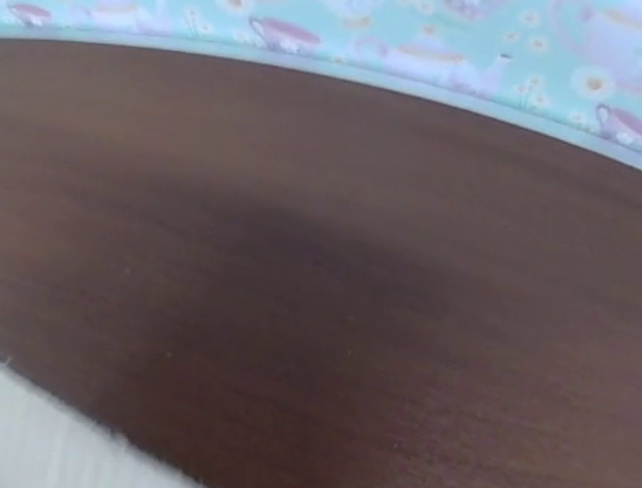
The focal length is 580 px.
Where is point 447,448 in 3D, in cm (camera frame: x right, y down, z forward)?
(8.1, 12.6, 33.8)

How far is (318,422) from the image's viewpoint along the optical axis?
35.1cm

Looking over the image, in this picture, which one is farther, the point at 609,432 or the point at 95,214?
the point at 95,214

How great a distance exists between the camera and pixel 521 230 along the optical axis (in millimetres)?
405

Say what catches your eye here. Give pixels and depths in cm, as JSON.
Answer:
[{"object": "brown tabletop", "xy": [305, 263], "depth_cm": 40.3}]

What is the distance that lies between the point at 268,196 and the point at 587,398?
272 millimetres

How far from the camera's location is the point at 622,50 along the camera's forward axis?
383 millimetres

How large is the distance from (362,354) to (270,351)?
0.198ft

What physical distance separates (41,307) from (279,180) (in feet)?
0.674

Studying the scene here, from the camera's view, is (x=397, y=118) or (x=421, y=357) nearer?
(x=421, y=357)

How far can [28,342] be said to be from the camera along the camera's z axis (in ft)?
1.269

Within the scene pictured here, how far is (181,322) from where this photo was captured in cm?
38.8

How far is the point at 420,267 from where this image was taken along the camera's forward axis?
39.6 centimetres

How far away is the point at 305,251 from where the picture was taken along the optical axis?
408mm

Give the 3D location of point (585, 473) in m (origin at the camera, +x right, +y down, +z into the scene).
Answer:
(0.176, 0.144, 0.322)

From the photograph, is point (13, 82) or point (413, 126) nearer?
point (413, 126)

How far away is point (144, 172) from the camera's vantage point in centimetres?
45.1

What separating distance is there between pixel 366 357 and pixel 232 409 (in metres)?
0.093
